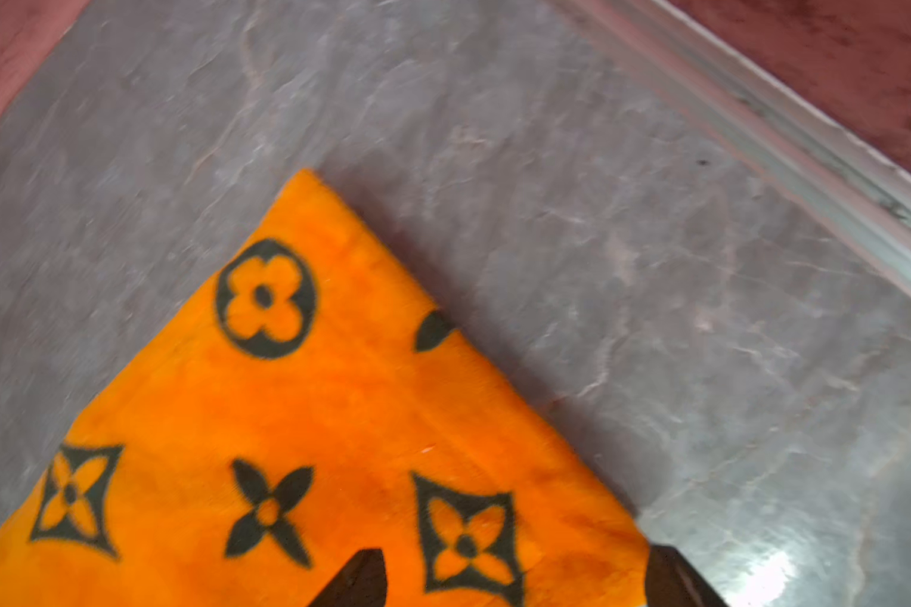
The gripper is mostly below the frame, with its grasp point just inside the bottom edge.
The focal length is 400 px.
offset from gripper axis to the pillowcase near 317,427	9.6 cm left; 3.3 cm down
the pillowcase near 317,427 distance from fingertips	13.9 cm
